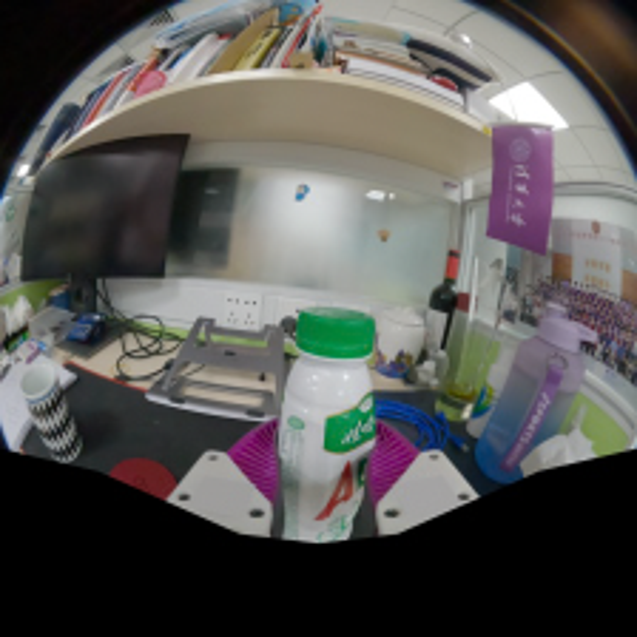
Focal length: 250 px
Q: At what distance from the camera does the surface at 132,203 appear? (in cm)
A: Around 37.0 centimetres
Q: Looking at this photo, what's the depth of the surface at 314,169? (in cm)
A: Around 49.0 centimetres
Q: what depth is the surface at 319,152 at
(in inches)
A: Around 19.0 inches
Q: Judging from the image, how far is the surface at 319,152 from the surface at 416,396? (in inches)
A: Around 21.9 inches
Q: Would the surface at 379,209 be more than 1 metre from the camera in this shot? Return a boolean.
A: False
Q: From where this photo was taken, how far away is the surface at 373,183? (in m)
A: Around 0.505 metres
